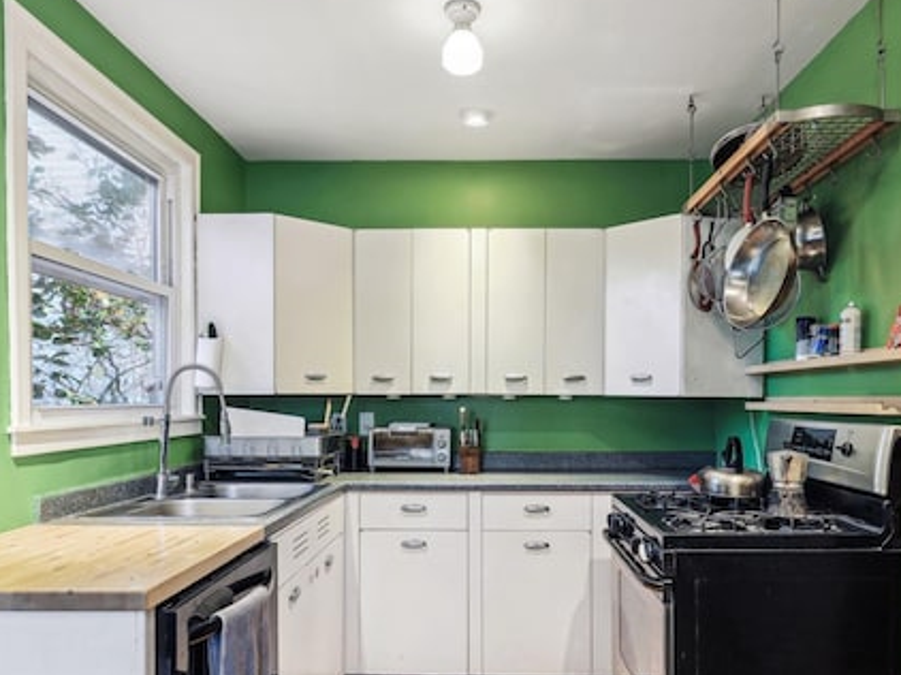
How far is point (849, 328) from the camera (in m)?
1.92
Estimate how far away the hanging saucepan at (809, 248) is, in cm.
212.7
